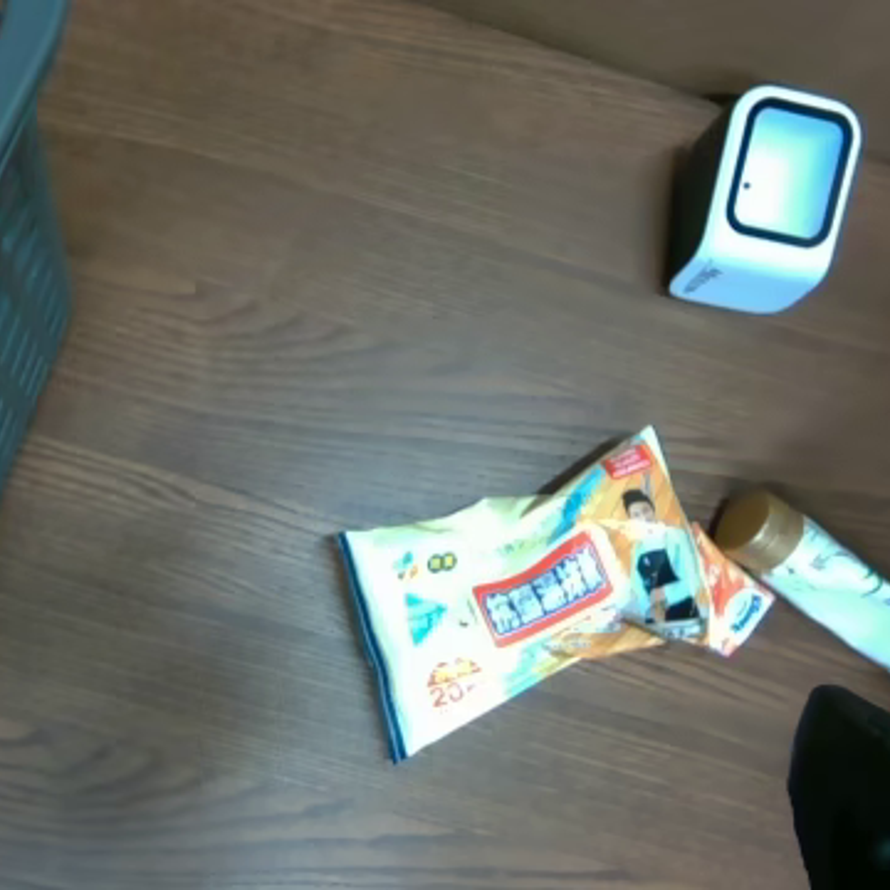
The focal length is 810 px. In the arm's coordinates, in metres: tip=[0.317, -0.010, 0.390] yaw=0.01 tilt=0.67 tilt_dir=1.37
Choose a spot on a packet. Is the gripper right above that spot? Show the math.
Packet: pixel (510, 589)
Where the gripper would land: (242, 631)
Offset right in the image: about 0.154 m
Offset up in the image: about 0.026 m
Image right, in the arm's axes = (cos(yaw), sin(yaw)) = (cos(0.01), sin(0.01)) = (1.000, 0.010)
Image up, in the arm's axes = (-sin(yaw), cos(yaw)) = (-0.010, 1.000)
Move = offset right * image right + offset up * image up = 0.154 * (1.000, 0.010) + 0.026 * (-0.010, 1.000) = (0.154, 0.028) m
Target = tip + move = (0.317, -0.010) + (0.154, 0.028) = (0.471, 0.018) m
Distance to move = sqrt(0.154^2 + 0.028^2) = 0.157 m
Lined up (within 0.02 m)? 0.157 >= 0.02, so no
